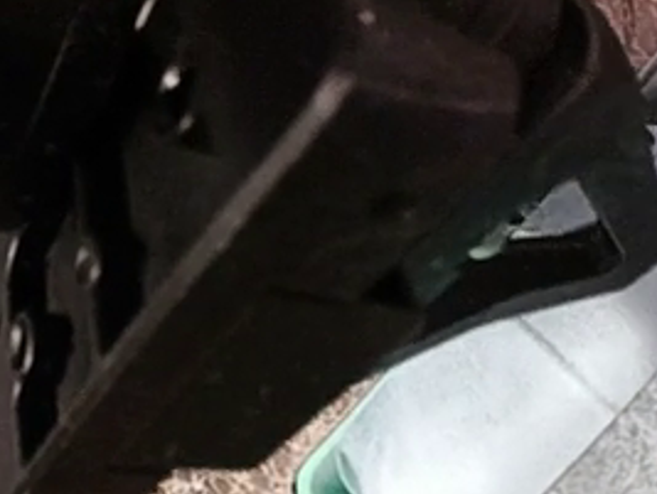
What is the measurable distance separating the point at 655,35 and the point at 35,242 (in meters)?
0.16

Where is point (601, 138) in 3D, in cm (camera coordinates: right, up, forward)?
(2.5, 1.0, 7.5)

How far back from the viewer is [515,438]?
16.2 cm

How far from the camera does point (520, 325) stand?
0.558 ft

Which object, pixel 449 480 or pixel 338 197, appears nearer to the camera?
pixel 338 197

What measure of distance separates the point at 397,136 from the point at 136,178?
0.075ft

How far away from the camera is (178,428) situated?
0.217 feet

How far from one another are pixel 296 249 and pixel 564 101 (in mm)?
27

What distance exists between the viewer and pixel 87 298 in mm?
64

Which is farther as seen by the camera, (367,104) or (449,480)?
(449,480)

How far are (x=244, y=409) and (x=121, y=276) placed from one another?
0.01m

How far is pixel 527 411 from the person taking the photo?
16.3cm

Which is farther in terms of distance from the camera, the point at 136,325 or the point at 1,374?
the point at 1,374

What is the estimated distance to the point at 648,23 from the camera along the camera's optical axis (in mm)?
187

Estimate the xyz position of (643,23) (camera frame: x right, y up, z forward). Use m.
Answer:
(0.075, 0.055, 0.188)

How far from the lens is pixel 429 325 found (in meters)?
0.11

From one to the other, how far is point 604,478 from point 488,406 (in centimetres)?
9.1

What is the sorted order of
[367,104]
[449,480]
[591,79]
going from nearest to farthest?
[367,104]
[591,79]
[449,480]

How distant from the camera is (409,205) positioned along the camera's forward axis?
51 millimetres

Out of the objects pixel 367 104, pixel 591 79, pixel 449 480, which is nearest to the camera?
pixel 367 104

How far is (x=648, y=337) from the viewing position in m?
0.16

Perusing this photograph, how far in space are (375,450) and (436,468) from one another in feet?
0.05

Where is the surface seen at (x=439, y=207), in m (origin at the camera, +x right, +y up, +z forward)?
(0.007, 0.002, 0.052)
